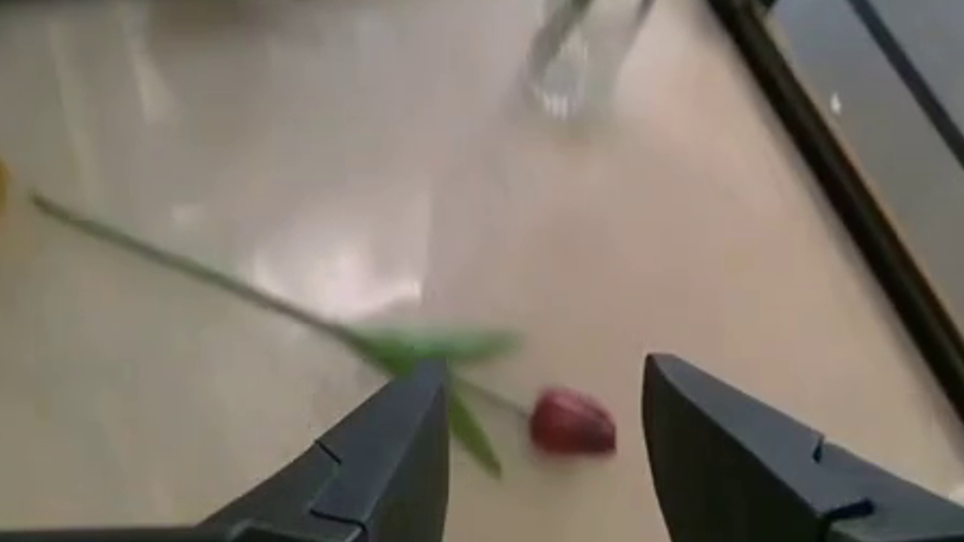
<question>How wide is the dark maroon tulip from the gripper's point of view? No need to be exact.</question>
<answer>Maybe 4 cm.</answer>
